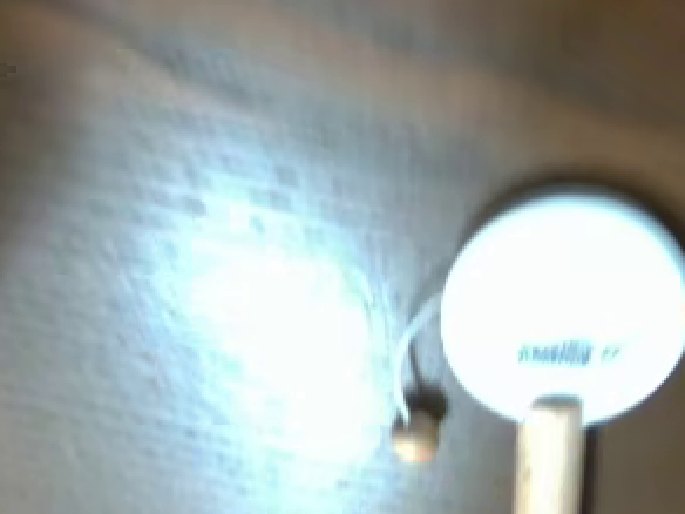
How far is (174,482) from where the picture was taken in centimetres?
20.2

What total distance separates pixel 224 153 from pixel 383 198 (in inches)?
1.33

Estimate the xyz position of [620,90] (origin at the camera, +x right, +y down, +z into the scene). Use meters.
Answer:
(0.052, -0.031, 0.140)

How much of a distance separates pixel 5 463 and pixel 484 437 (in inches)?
5.07

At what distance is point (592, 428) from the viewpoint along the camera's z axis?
0.563ft

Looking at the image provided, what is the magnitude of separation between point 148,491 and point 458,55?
5.46 inches

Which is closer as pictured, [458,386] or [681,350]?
[681,350]

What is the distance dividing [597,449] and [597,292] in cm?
4.7

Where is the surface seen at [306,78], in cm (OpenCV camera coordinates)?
(-0.6, -3.4, 15.1)

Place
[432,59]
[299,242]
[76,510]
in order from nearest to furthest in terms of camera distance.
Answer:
[432,59] → [299,242] → [76,510]

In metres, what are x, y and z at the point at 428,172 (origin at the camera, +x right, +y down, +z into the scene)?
(0.018, -0.017, 0.154)

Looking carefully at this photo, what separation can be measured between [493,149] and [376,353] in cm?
5.4

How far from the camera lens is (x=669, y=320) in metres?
0.15

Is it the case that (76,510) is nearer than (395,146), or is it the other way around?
(395,146)

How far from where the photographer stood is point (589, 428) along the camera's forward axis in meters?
0.17

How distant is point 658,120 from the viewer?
0.14 metres

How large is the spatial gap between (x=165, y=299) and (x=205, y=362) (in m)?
0.02

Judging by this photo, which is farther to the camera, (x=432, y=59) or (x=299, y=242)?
(x=299, y=242)

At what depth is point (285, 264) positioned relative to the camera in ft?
0.55

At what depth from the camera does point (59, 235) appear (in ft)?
0.58

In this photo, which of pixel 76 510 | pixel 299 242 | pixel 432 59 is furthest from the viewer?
pixel 76 510

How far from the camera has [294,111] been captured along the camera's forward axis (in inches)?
6.07

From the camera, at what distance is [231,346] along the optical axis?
7.09 inches
